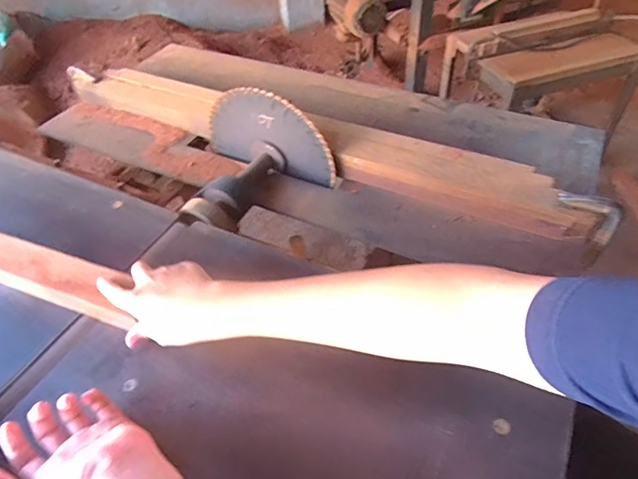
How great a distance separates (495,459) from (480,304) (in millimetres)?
159

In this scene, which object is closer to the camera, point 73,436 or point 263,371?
point 73,436

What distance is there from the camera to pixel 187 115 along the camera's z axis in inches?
33.67

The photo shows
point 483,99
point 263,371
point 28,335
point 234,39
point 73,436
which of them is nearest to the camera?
point 73,436

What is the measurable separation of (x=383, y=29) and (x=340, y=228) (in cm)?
166.8

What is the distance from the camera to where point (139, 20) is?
7.958 ft

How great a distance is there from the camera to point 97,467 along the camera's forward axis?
1.103 feet

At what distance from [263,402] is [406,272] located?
7.88 inches

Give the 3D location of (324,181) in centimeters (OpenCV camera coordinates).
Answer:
(0.9, -9.8, 75.5)

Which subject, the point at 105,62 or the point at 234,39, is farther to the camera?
the point at 234,39

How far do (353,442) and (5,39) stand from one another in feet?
8.057

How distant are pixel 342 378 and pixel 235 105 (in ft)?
1.587

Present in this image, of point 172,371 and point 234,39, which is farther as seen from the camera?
point 234,39

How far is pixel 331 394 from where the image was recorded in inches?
17.26

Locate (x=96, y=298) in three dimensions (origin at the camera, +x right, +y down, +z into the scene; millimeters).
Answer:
(-249, 66, 504)

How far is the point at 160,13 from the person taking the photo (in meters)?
2.536

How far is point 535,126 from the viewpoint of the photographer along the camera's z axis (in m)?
0.806

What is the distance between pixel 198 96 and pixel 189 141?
0.086 metres

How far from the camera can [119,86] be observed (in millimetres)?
923

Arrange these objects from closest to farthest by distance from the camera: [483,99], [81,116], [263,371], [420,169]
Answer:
[263,371] → [420,169] → [81,116] → [483,99]

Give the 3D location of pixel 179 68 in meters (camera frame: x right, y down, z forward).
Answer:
(-0.328, -0.400, 1.057)

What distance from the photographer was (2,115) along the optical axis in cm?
187.1

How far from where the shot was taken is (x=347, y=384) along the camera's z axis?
1.451ft
